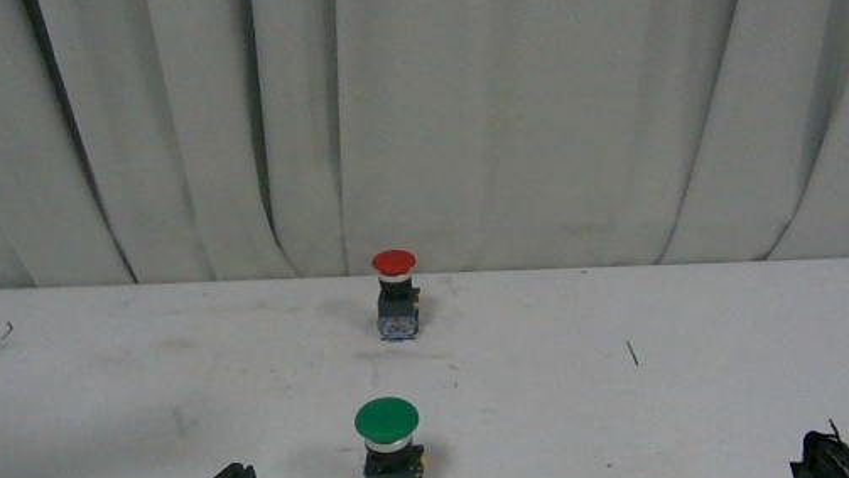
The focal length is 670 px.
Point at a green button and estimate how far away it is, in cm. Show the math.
Position in the image: (387, 421)
Edges: (355, 420), (417, 420)
Size in the image = 417 - 355 = 62 px
Physical size ≈ 3.7 cm
Depth = focal length * physical size / size in the image = 670 * 3.7 / 62 = 40.0 cm
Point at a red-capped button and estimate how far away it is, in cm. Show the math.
Position in the image: (390, 264)
Edges: (372, 263), (414, 263)
Size in the image = 414 - 372 = 42 px
Physical size ≈ 3.6 cm
Depth = focal length * physical size / size in the image = 670 * 3.6 / 42 = 57.4 cm
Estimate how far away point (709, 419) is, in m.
0.51
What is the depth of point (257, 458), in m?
0.48
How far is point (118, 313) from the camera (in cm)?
66.6
